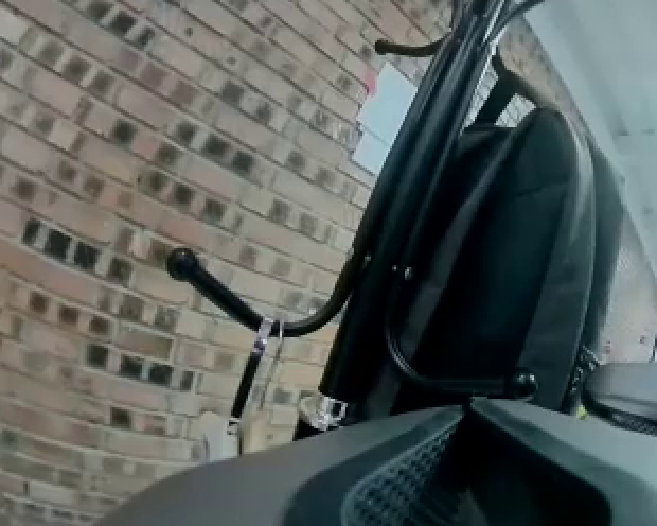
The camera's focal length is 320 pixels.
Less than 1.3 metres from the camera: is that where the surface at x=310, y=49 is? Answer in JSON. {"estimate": true}
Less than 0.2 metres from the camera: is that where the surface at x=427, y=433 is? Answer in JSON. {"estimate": true}
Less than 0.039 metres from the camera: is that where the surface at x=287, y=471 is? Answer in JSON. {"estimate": false}
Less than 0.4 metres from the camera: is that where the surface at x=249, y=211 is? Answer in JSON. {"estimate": false}
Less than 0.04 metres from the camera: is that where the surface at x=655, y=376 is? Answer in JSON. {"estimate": false}
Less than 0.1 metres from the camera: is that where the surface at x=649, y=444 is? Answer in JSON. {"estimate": true}
